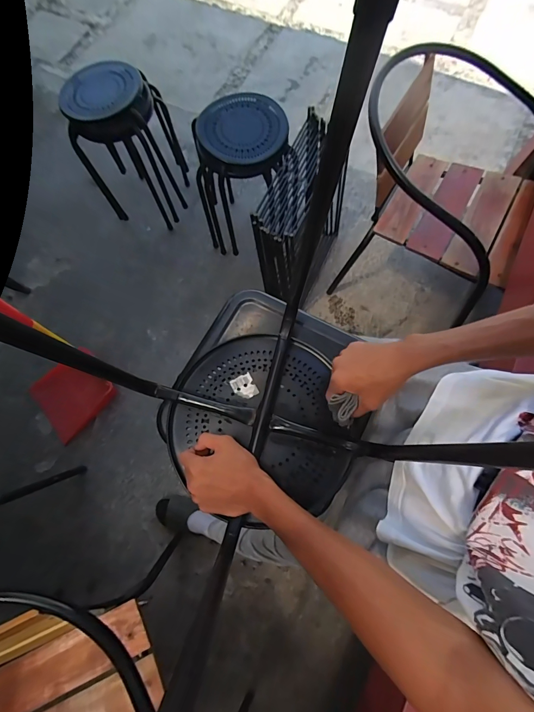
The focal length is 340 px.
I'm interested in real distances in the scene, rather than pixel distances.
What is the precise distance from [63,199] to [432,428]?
180.9 centimetres

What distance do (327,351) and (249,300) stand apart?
0.535ft

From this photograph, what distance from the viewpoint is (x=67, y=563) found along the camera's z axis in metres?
1.105

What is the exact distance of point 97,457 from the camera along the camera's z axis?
1.219 metres

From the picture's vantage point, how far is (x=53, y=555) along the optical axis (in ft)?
3.609

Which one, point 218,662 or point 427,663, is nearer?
point 427,663

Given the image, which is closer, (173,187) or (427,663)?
(427,663)

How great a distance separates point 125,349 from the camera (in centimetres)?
140.2

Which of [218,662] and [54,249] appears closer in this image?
[218,662]

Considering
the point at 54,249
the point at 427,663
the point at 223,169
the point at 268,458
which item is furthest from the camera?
the point at 54,249

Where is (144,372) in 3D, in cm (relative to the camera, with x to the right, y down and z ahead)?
(-50.0, 6.8, 137.6)

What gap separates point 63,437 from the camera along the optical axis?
123.2cm

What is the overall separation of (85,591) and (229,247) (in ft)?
4.409

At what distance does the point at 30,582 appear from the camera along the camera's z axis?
1.048 meters

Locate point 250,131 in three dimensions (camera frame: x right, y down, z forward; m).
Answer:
(-0.052, -0.702, 1.048)

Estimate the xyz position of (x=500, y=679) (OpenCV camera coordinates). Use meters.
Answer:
(0.148, 0.206, 0.214)

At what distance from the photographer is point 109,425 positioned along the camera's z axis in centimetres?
125.3

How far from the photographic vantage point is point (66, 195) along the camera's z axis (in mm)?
1567

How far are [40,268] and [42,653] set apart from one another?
1395 mm

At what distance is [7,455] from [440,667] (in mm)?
1487

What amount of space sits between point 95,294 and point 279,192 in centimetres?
91.8

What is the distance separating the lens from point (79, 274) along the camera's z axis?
148.4 cm

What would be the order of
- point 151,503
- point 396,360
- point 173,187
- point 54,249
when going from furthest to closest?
point 54,249, point 173,187, point 151,503, point 396,360
